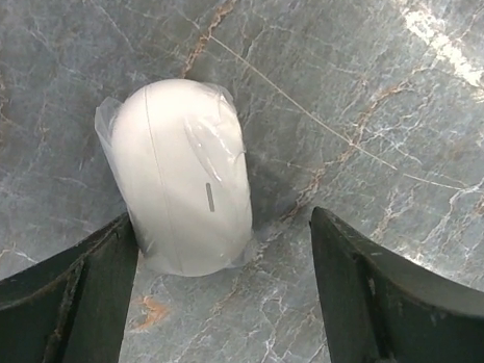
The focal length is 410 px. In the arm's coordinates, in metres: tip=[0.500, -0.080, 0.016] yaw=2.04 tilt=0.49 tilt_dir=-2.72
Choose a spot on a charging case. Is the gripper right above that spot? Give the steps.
Charging case: pixel (176, 158)
Where the gripper would land: (225, 216)
Offset right in the picture ≈ -0.014 m
Offset up in the picture ≈ 0.030 m
Picture right, in the arm's axes = (cos(yaw), sin(yaw)) = (cos(2.04), sin(2.04)) = (-0.452, 0.892)
Picture up, in the arm's axes = (-sin(yaw), cos(yaw)) = (-0.892, -0.452)
Move = offset right × picture right + offset up × picture up = -0.014 × (-0.452, 0.892) + 0.030 × (-0.892, -0.452) = (-0.020, -0.026) m
New position = tip + move = (0.500, -0.080) + (-0.020, -0.026) = (0.480, -0.106) m
Length of the move = √((-0.020)² + (-0.026)²) = 0.033 m
Lined up (within 0.02 m)? 0.033 ≥ 0.02, so no
